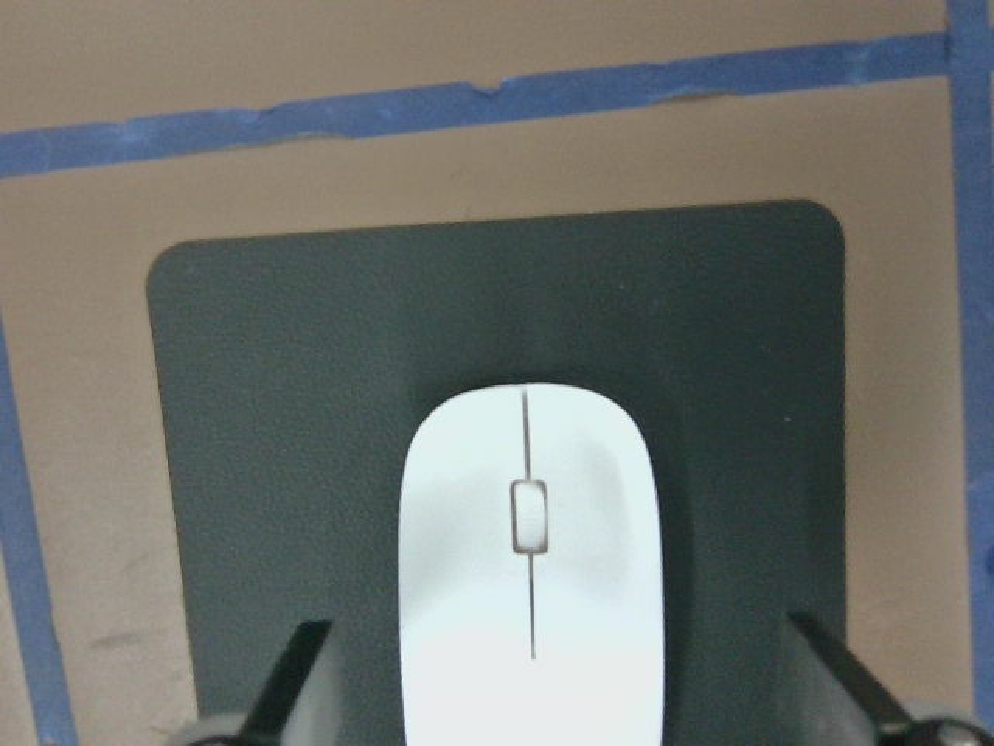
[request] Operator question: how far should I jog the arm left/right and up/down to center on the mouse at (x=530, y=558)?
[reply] left 0.005 m; up 0.016 m
